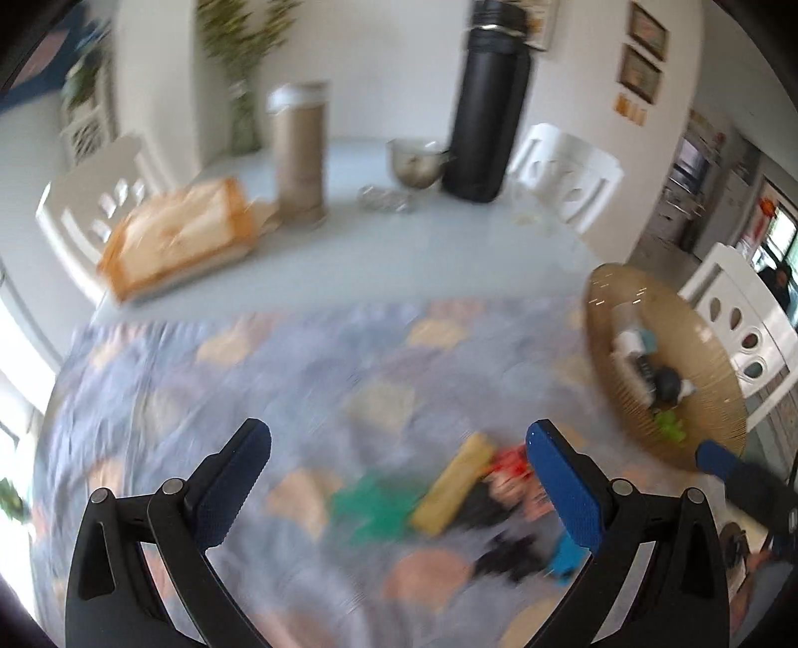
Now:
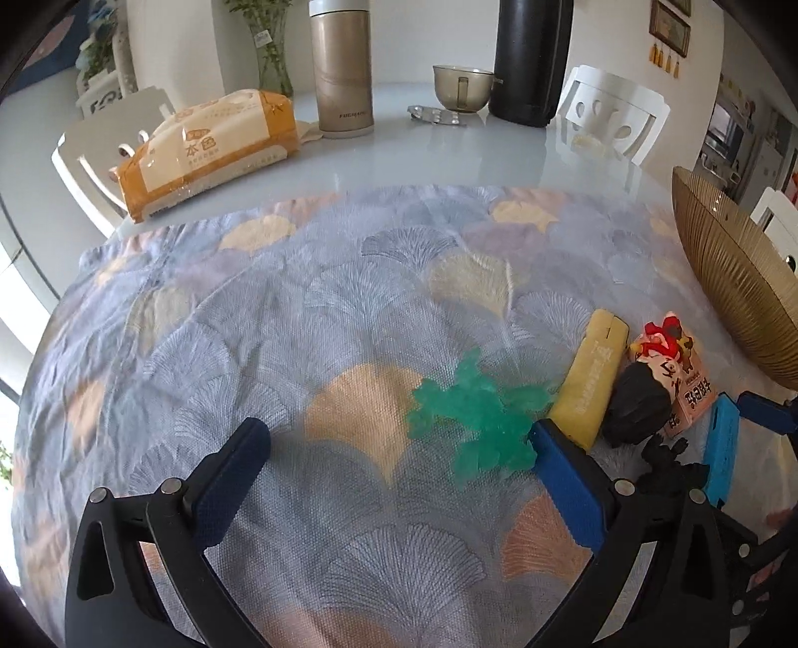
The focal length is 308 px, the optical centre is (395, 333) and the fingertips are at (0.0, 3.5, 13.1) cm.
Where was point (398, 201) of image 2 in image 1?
[334, 323]
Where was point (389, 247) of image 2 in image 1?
[323, 375]
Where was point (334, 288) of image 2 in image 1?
[284, 410]
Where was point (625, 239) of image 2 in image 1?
[530, 345]
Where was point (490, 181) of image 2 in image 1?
[424, 283]
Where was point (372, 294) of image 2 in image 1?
[310, 416]
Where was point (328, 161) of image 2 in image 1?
[284, 260]
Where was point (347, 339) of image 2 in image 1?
[293, 451]
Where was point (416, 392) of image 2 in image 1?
[332, 493]
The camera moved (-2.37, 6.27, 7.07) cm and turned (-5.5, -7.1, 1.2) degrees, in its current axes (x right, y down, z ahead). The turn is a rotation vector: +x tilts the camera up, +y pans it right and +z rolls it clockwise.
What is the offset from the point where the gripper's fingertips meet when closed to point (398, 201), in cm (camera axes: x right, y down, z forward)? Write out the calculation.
Match in image 1: (334, 323)
Lens distortion: too large to triangulate
Depth by eye ≈ 20.9 cm
Right of the camera ≈ 0.2 cm
Down from the camera ≈ -9.6 cm
Offset = (right, down, depth) - fingertips = (0.2, -9.6, 20.9) - (0.0, 3.5, 13.1) = (0.2, -13.1, 7.8) cm
Between the fingers? no
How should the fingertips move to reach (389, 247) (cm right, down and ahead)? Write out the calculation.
Match in image 1: (323, 375)
Lens distortion: small
With the camera's turn undone = (323, 375) rotated by (5.5, 7.1, -1.2) degrees = (363, 346)
Shift in y = 346 - 247 = 99 px
Pixels from centre = 346 - 333 = 13 px
Depth = (focal length × move down - pixels from centre × move ahead) / shift = (308 × 6.27 - 13 × 7.07) / 99 = (1931.16 - 91.91) / 99 = 1839.25 / 99 = 18.6 cm
Right of the camera = (x - centre x) × depth / focal length = (389 - 395) × 18.6 / 308 = -0.4 cm
Down from the camera = (y - centre y) × depth / focal length = (247 - 333) × 18.6 / 308 = -5.2 cm
Offset = (right, down, depth) - fingertips = (-0.4, -5.2, 18.6) - (0.0, 3.5, 13.1) = (-0.4, -8.7, 5.5) cm
Between the fingers? no
